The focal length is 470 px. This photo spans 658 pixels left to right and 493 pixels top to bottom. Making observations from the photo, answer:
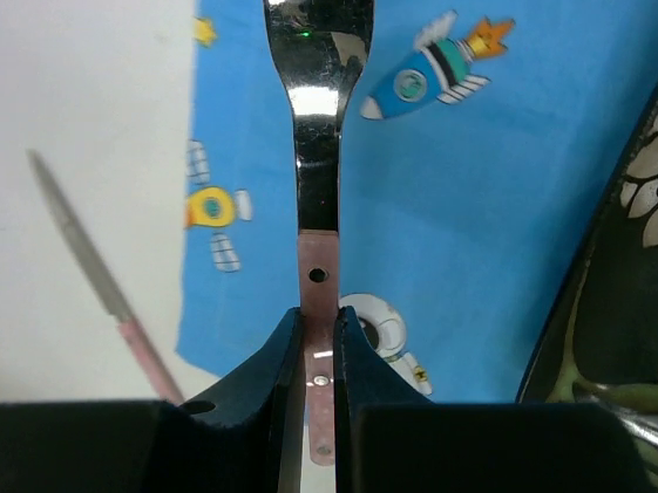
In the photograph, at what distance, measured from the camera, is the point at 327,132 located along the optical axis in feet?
0.364

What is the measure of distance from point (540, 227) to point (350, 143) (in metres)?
0.078

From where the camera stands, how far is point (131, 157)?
247mm

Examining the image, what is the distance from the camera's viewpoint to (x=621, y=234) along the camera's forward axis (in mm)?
136

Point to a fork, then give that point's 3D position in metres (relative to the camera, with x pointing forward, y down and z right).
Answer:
(318, 67), at (0.104, -0.040, -0.002)

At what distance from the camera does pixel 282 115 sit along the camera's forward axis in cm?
19.7

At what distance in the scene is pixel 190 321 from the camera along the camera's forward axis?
266 mm

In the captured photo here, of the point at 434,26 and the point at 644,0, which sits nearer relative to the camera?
the point at 644,0

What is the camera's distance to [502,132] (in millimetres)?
157

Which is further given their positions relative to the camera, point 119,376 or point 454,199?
point 119,376

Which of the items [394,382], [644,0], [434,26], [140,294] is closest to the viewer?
[394,382]

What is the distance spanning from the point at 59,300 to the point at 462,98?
30.0cm

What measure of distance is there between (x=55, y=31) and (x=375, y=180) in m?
0.193

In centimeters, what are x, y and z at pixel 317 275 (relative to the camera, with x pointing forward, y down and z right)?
(13.1, 0.8, -0.3)

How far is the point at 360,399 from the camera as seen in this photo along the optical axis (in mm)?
76

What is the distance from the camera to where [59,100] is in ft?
0.856

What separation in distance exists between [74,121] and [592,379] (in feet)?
0.916

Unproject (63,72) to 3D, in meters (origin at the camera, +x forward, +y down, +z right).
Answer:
(0.252, -0.094, -0.142)
